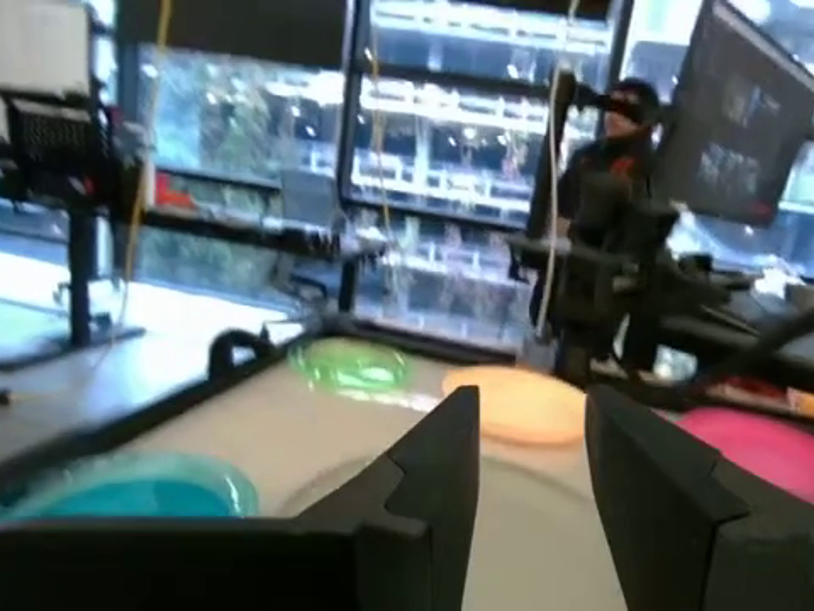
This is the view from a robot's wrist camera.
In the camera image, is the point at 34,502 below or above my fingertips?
The point at 34,502 appears below the fingertips in the camera image.
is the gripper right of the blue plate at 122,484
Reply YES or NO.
YES
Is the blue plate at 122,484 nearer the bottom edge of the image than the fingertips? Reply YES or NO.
YES.
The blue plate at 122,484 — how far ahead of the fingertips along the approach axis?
The blue plate at 122,484 is 24 cm ahead.
